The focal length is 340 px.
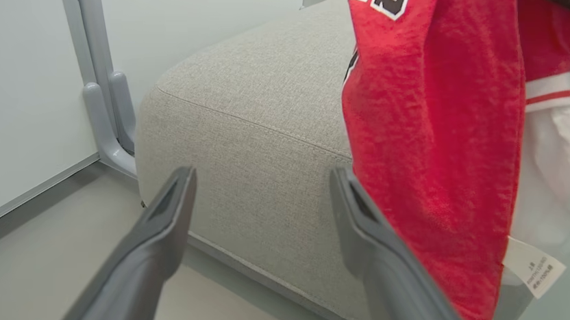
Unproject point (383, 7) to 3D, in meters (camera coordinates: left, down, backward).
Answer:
(-0.063, -0.098, -0.224)

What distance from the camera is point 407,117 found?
214 millimetres

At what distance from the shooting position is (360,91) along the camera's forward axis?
22.3cm

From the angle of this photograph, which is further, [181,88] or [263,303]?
[263,303]

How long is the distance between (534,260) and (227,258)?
16.91 inches

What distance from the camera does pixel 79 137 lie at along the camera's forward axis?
690mm

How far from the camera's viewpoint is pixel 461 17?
0.651 ft

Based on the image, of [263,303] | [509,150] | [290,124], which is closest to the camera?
[509,150]

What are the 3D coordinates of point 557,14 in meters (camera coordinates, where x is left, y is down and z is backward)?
(-0.149, -0.080, -0.194)

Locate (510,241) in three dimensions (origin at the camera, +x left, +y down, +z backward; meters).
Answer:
(-0.145, 0.053, -0.221)

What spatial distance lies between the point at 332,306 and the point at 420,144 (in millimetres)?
325

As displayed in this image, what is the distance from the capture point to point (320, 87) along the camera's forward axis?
46.4cm

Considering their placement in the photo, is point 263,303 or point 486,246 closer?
point 486,246

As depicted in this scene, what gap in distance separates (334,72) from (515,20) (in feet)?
1.055

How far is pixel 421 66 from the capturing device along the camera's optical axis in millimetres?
205

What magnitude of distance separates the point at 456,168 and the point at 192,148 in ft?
1.099

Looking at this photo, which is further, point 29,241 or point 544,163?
point 29,241

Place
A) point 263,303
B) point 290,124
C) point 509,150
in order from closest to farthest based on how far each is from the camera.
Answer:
point 509,150 < point 290,124 < point 263,303

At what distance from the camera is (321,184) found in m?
0.395

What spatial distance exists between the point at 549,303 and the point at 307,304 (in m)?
0.487

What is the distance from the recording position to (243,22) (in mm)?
1113

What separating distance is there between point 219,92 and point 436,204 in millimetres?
328

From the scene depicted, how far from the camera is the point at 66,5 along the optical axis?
0.589 m
